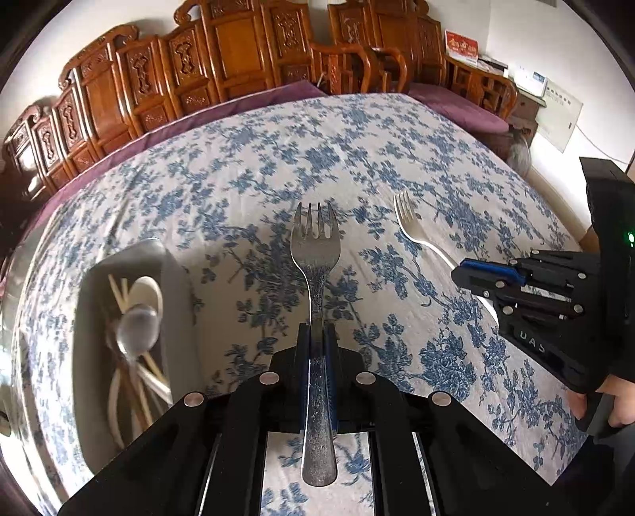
Find a white fork. Give the pixel, then the depth in cm. (412, 226), 23.9 cm
At which pixel can you see a metal fork, and how far away, in cm? (315, 254), 14.6 cm
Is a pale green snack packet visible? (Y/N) N
Estimate the camera's range to the grey tray. Report lengths in cm. 18.8 cm
Point to the metal spoon, then give the depth in cm. (137, 329), 16.4 cm
